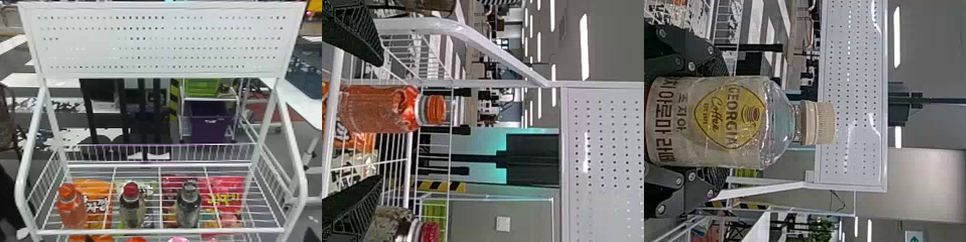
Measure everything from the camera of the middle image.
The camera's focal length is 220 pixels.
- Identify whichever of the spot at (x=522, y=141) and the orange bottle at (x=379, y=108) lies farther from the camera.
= spot at (x=522, y=141)
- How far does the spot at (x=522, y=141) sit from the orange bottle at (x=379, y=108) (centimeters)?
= 125.1
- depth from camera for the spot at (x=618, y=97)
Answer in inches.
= 19.0
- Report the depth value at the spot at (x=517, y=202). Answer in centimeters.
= 202.2
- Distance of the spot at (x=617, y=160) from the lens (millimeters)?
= 469
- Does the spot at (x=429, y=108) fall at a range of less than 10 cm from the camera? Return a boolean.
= false
